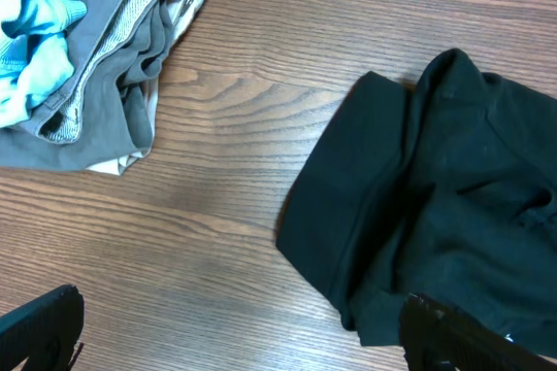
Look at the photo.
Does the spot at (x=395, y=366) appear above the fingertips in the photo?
No.
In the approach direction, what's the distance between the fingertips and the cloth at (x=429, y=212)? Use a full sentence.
The forward offset of the cloth at (x=429, y=212) from the gripper's fingertips along the gripper's axis is 0.117 m.
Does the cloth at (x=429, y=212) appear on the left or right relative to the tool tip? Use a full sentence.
To grasp the cloth at (x=429, y=212), the jaws have to slide right.
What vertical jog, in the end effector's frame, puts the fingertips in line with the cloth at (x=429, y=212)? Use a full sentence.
The up/down offset of the cloth at (x=429, y=212) from the tool axis, in the gripper's frame, is 0.039 m down.
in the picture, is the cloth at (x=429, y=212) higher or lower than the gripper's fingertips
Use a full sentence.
The cloth at (x=429, y=212) is higher in the picture.
